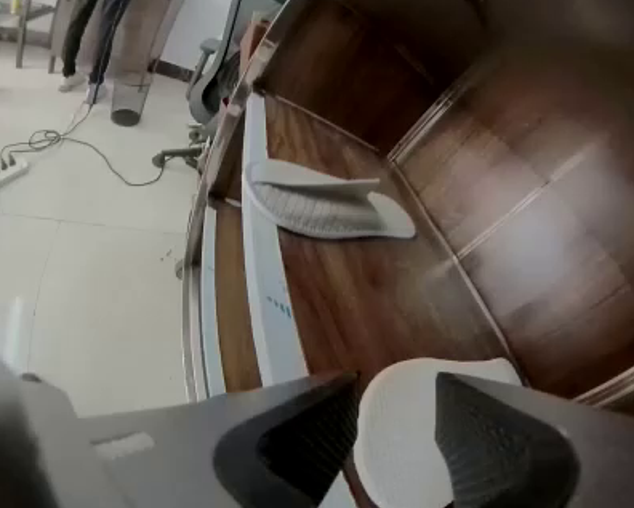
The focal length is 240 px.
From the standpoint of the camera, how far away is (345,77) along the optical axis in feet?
1.475

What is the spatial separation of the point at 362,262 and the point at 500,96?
0.490m

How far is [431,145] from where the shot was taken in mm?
527

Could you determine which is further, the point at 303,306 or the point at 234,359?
the point at 234,359

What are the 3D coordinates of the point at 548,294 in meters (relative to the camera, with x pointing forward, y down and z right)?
(0.268, 0.069, 0.363)

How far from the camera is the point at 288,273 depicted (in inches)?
7.61

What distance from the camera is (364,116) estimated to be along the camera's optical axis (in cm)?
52.9

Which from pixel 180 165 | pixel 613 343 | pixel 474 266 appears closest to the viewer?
pixel 613 343

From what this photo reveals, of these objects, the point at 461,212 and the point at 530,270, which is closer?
the point at 530,270

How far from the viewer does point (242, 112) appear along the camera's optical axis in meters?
0.478

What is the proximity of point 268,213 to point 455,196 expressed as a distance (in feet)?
1.375

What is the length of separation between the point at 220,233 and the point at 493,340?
23.21 inches

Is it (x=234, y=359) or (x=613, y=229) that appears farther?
(x=234, y=359)

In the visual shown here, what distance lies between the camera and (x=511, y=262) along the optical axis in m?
0.331

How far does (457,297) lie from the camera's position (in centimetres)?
32.0

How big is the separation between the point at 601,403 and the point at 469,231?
15.25 inches

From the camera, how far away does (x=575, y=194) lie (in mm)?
239

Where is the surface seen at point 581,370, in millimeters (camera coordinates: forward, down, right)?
(203, 192, 388)

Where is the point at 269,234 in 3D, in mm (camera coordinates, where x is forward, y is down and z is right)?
(207, -16, -39)

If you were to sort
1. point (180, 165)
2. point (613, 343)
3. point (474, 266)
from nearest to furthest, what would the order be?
point (613, 343), point (474, 266), point (180, 165)

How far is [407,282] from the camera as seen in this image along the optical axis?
0.276 meters

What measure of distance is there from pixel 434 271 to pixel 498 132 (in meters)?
0.339

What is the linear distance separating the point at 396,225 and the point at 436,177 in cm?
27.5
